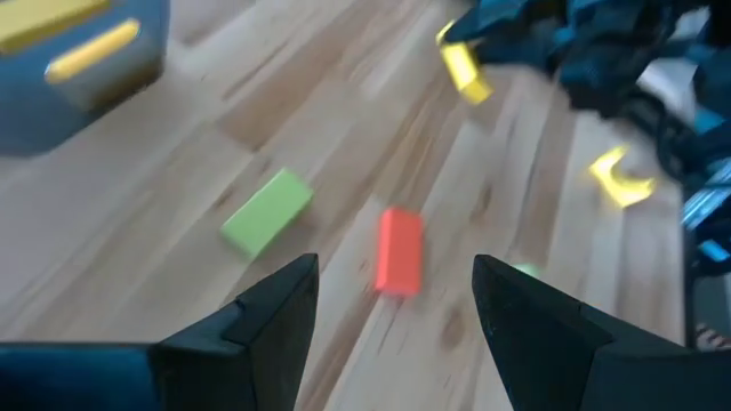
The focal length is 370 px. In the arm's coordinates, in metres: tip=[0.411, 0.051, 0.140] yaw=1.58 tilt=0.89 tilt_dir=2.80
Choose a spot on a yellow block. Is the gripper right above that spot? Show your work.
Yellow block: pixel (99, 47)
Spot straight below the gripper: (294, 338)
Gap right in the image ≈ -0.130 m
Gap up in the image ≈ 0.130 m
Image right, in the arm's axes = (cos(yaw), sin(yaw)) = (cos(1.58), sin(1.58)) = (-0.009, 1.000)
Image up, in the arm's axes = (-sin(yaw), cos(yaw)) = (-1.000, -0.009)
Move = gap right · image right + gap up · image up = -0.130 · (-0.009, 1.000) + 0.130 · (-1.000, -0.009) = (-0.129, -0.131) m
Target = tip + move = (0.411, 0.051) + (-0.129, -0.131) = (0.282, -0.080) m
Length of the move = √((-0.129)² + (-0.131)²) = 0.184 m
Lined up (within 0.02 m)? 0.184 ≥ 0.02, so no
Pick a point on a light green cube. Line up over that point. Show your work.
Light green cube: pixel (267, 212)
Spot straight below the gripper: (294, 338)
Gap right in the image ≈ -0.028 m
Gap up in the image ≈ 0.075 m
Image right, in the arm's axes = (cos(yaw), sin(yaw)) = (cos(1.58), sin(1.58)) = (-0.009, 1.000)
Image up, in the arm's axes = (-sin(yaw), cos(yaw)) = (-1.000, -0.009)
Move = gap right · image right + gap up · image up = -0.028 · (-0.009, 1.000) + 0.075 · (-1.000, -0.009) = (-0.075, -0.029) m
Target = tip + move = (0.411, 0.051) + (-0.075, -0.029) = (0.336, 0.022) m
Length of the move = √((-0.075)² + (-0.029)²) = 0.080 m
Already lined up (within 0.02 m)? 0.080 ≥ 0.02, so no
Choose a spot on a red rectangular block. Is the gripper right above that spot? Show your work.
Red rectangular block: pixel (402, 227)
Spot straight below the gripper: (294, 338)
Gap right in the image ≈ 0.072 m
Gap up in the image ≈ 0.081 m
Image right, in the arm's axes = (cos(yaw), sin(yaw)) = (cos(1.58), sin(1.58)) = (-0.009, 1.000)
Image up, in the arm's axes = (-sin(yaw), cos(yaw)) = (-1.000, -0.009)
Move = gap right · image right + gap up · image up = 0.072 · (-0.009, 1.000) + 0.081 · (-1.000, -0.009) = (-0.082, 0.071) m
Target = tip + move = (0.411, 0.051) + (-0.082, 0.071) = (0.329, 0.122) m
Length of the move = √((-0.082)² + 0.071²) = 0.108 m
Lined up (within 0.02 m)? 0.108 ≥ 0.02, so no
